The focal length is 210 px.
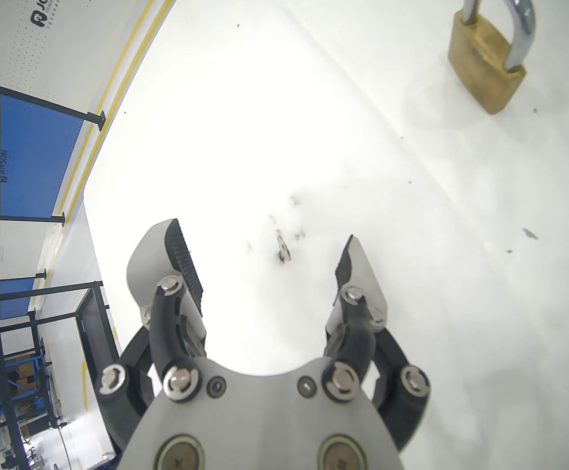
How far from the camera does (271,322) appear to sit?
0.177 meters

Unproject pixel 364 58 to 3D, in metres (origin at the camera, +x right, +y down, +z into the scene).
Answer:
(0.066, -0.124, 0.139)

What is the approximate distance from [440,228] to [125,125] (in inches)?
16.73

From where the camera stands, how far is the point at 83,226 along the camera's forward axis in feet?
6.491

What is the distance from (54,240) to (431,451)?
134.99 inches

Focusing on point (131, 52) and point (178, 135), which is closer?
point (178, 135)

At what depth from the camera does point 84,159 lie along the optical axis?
195.8 centimetres

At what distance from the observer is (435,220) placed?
118mm

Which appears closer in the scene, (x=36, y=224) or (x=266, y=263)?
(x=266, y=263)

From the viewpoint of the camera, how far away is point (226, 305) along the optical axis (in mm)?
203

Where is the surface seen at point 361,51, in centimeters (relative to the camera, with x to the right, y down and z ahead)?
(6.4, -12.9, 14.0)

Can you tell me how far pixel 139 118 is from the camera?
30.3 cm

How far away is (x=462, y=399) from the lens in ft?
0.354

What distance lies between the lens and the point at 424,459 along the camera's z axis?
116mm

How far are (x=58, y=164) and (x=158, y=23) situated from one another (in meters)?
1.626

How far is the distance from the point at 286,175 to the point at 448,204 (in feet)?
0.356

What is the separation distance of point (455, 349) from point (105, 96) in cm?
255.2

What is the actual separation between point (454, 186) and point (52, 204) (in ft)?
10.769

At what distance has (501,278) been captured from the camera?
10.1 cm

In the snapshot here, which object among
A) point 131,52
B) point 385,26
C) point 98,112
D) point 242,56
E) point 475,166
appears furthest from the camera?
point 98,112

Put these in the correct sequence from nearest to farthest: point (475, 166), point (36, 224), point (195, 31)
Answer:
point (475, 166) → point (195, 31) → point (36, 224)

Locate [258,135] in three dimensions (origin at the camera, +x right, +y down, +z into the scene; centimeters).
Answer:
(-1.0, -9.1, 18.7)

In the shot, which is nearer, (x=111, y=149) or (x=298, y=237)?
(x=298, y=237)
